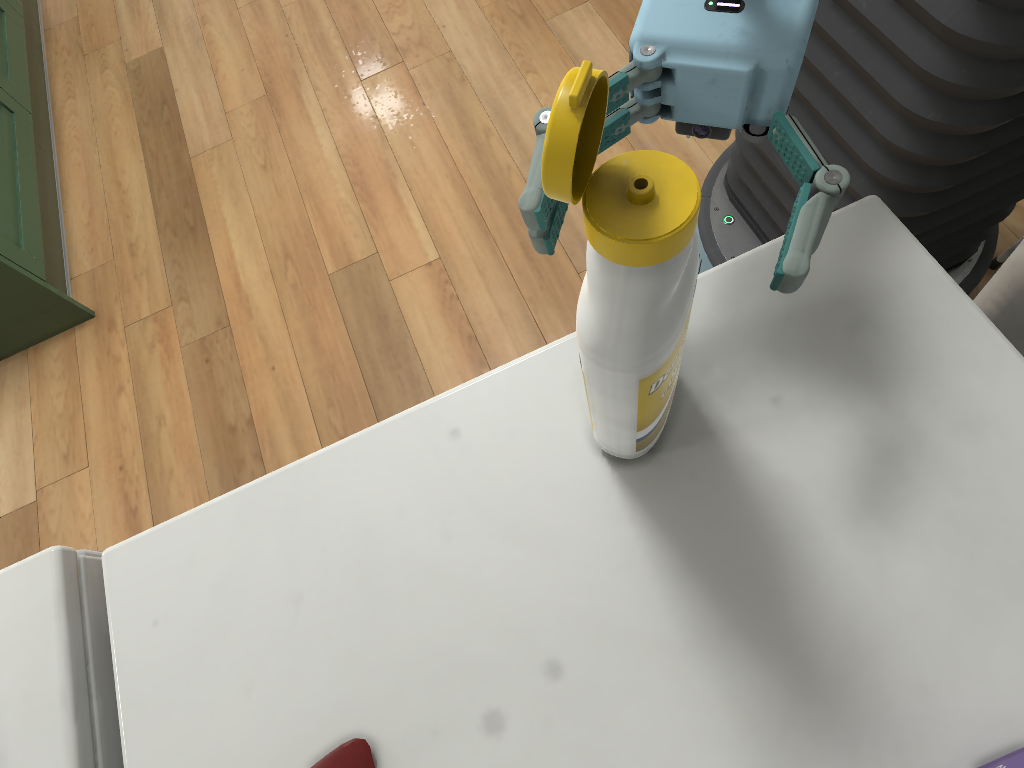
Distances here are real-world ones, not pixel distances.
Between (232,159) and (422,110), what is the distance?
584mm

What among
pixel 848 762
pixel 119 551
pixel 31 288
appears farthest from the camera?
pixel 31 288

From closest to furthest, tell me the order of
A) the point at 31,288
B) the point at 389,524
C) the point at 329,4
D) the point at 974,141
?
the point at 389,524, the point at 974,141, the point at 31,288, the point at 329,4

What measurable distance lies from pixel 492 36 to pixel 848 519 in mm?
1824

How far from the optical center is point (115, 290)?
1.66m

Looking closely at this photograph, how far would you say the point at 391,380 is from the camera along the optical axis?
1403 mm

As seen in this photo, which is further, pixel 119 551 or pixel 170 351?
pixel 170 351

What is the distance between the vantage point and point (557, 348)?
0.42 metres

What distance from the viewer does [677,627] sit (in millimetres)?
339

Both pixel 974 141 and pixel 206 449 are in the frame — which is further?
pixel 206 449

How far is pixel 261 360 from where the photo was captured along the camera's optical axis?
1488 millimetres

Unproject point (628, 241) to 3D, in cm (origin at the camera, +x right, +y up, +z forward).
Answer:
(3.9, 4.7, 20.0)

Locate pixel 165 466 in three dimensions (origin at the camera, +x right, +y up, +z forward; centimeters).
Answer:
(-81.9, -19.5, 142.3)

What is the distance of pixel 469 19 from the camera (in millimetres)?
1821

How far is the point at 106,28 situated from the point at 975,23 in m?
2.62

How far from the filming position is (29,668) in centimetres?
39.7

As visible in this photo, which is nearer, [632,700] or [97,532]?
[632,700]

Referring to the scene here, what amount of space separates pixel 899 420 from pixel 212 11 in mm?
2486

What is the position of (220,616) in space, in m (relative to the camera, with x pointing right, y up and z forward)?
(-0.187, -0.149, 0.387)

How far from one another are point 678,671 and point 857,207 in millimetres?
328

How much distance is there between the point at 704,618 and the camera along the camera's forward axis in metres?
0.34

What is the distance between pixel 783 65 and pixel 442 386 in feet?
3.73

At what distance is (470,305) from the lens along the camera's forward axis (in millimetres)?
1441
